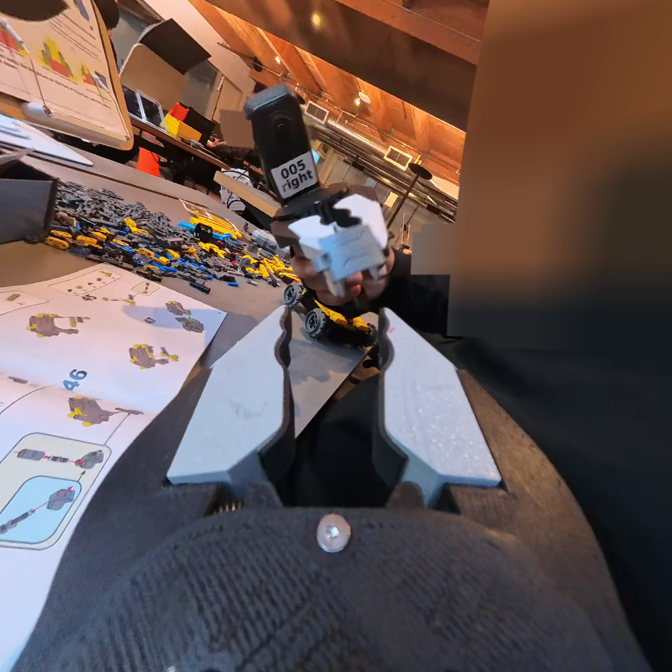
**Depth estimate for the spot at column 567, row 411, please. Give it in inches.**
Roughly 6.0 in

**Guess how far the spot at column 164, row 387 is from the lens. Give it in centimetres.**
Roughly 18.0 cm

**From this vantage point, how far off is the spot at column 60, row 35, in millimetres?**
Roughly 429 mm

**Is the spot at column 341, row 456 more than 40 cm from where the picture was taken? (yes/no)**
No

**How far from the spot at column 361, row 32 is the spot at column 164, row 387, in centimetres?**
Roughly 533.9 cm

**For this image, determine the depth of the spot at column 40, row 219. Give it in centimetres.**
Roughly 25.8 cm

